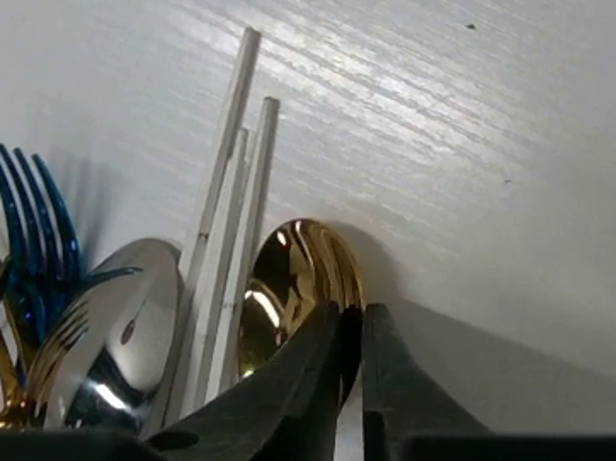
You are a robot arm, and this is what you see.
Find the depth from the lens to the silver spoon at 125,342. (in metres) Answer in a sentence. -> The silver spoon at 125,342 appears at a camera distance of 0.177 metres.
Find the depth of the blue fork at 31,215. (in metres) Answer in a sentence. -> The blue fork at 31,215 appears at a camera distance of 0.179 metres.
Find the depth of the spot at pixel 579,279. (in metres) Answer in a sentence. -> The spot at pixel 579,279 appears at a camera distance of 0.139 metres.
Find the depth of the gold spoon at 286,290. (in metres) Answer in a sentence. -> The gold spoon at 286,290 appears at a camera distance of 0.156 metres.
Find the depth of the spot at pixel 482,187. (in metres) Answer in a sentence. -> The spot at pixel 482,187 appears at a camera distance of 0.145 metres.
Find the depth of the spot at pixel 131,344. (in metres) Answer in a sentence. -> The spot at pixel 131,344 appears at a camera distance of 0.176 metres.
